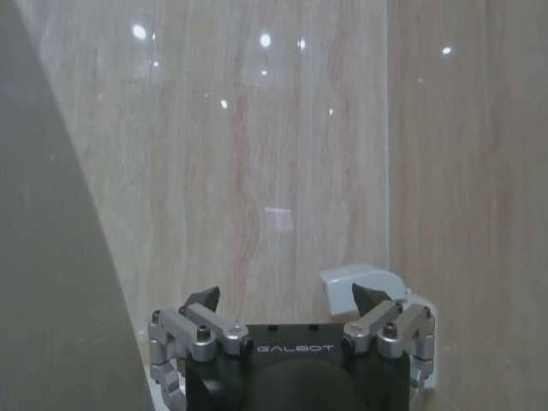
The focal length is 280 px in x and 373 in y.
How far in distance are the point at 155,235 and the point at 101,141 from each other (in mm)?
170

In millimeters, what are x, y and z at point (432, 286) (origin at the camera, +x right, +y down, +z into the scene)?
(222, 79, 393)

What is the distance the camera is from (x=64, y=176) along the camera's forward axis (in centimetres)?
50.1

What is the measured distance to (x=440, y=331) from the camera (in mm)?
371

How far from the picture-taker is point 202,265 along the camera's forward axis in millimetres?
496

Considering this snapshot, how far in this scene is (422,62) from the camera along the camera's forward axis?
431 mm

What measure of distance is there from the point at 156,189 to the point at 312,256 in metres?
0.301

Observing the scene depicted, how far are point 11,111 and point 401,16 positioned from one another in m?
0.734

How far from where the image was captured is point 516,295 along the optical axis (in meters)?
0.261

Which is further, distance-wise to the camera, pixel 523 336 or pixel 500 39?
pixel 500 39

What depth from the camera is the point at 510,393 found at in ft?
0.874

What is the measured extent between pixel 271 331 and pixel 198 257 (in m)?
0.390

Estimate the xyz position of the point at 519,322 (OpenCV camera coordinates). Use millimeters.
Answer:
(227, 77, 258)

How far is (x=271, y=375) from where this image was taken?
10.6 cm

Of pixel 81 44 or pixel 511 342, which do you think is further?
pixel 81 44

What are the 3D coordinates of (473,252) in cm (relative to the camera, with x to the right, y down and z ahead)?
(22.6, 3.4, 31.7)

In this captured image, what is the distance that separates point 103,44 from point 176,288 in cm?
38.5

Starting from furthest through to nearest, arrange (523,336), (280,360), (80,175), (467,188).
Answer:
(80,175), (467,188), (523,336), (280,360)

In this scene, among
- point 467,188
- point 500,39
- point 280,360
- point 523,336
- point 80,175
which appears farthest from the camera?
point 80,175

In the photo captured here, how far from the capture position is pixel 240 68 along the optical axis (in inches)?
21.28

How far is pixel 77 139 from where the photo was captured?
0.511 m

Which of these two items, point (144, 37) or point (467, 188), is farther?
point (144, 37)

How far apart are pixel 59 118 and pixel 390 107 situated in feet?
2.063
